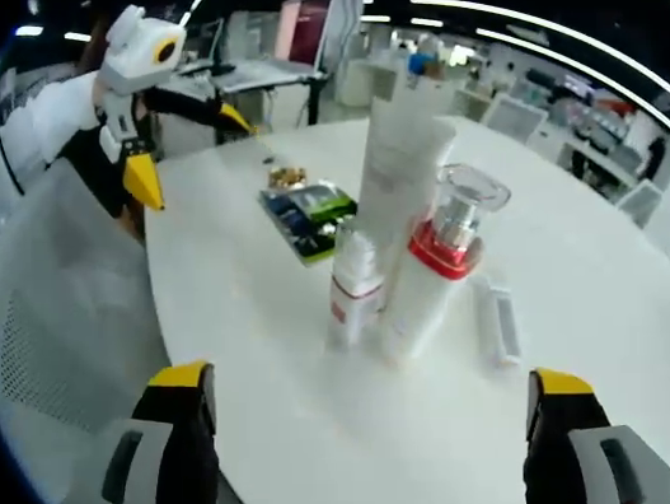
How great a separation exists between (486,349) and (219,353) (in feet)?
0.835

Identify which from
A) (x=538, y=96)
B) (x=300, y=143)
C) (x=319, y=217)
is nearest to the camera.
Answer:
(x=319, y=217)

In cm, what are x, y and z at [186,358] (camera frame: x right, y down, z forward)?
(-13.9, 9.6, 20.6)

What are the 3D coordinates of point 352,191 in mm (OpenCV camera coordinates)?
(27, -95, 418)

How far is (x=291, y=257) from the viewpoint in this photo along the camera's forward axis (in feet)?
1.005

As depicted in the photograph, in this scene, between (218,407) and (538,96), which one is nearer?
(218,407)

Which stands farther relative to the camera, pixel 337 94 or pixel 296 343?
pixel 337 94

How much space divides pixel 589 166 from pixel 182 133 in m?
3.715

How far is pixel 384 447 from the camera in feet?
0.537

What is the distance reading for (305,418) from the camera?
18.1 cm

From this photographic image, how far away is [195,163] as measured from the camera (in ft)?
1.551

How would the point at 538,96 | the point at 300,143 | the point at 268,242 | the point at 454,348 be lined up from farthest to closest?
the point at 538,96 > the point at 300,143 > the point at 268,242 > the point at 454,348

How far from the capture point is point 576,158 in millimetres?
1797

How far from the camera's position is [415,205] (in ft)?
0.477

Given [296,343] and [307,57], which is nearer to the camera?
[296,343]

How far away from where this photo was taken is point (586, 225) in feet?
1.388

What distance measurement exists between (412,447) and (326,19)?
802 mm

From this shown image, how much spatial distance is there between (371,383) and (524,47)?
5261 millimetres

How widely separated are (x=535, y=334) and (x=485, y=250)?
5.59 inches

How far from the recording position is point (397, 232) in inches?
6.34

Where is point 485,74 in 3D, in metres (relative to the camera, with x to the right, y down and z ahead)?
(2.431, -3.048, 3.308)

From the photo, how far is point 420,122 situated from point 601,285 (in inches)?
18.00

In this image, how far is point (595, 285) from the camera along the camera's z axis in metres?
0.287
